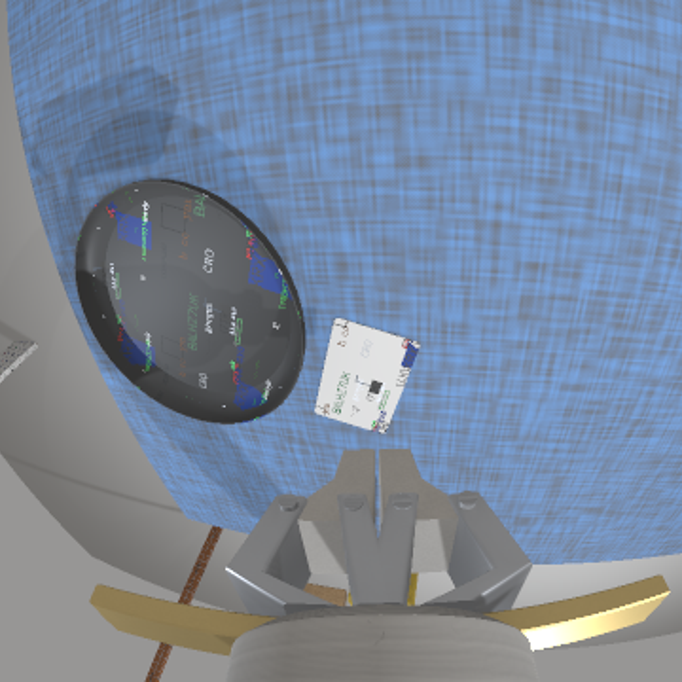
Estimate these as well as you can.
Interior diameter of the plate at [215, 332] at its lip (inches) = 7.0
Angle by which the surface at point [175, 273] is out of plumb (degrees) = 90
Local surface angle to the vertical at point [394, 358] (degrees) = 90
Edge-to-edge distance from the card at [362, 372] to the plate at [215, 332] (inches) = 0.7
